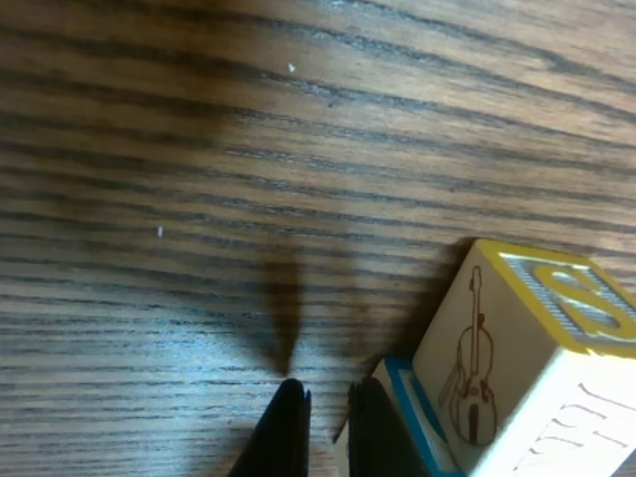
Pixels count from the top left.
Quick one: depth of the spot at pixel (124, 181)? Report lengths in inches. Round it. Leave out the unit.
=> 3
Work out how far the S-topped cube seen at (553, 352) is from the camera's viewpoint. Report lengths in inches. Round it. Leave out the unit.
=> 3
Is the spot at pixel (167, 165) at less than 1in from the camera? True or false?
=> False
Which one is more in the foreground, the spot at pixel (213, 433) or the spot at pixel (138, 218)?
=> spot at pixel (138, 218)
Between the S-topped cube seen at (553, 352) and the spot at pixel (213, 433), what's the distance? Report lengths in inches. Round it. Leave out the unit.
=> 3
